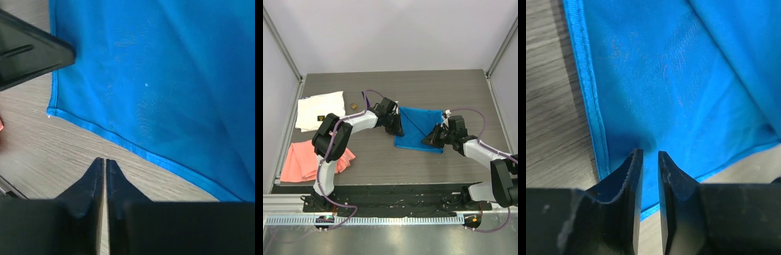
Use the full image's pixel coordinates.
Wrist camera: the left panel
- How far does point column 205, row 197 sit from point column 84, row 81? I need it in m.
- 0.141 m
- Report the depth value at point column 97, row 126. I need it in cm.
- 22.9 cm
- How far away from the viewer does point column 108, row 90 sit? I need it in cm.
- 20.8 cm
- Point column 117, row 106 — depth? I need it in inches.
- 8.1 in
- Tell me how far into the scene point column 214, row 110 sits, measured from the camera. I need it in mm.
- 151 mm
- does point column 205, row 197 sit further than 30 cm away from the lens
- no
